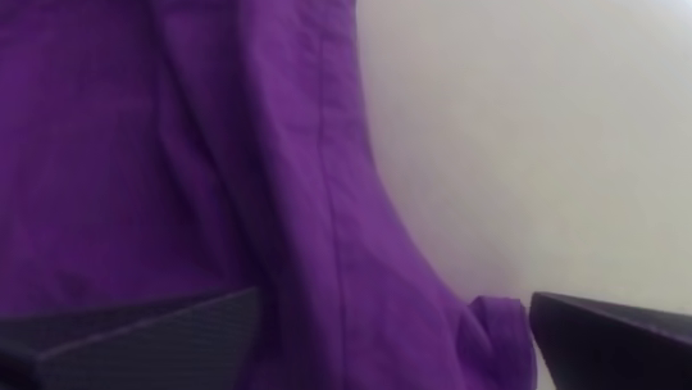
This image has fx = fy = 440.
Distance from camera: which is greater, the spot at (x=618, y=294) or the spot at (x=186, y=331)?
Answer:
the spot at (x=618, y=294)
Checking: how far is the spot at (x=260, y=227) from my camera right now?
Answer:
approximately 19.1 cm
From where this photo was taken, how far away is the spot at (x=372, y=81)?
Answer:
approximately 24.8 cm
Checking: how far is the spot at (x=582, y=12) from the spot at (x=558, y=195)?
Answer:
approximately 14.4 cm
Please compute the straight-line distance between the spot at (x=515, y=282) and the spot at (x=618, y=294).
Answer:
approximately 6.3 cm
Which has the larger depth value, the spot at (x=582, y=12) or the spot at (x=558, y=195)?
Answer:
the spot at (x=582, y=12)
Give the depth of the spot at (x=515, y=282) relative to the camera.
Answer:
approximately 21.1 cm
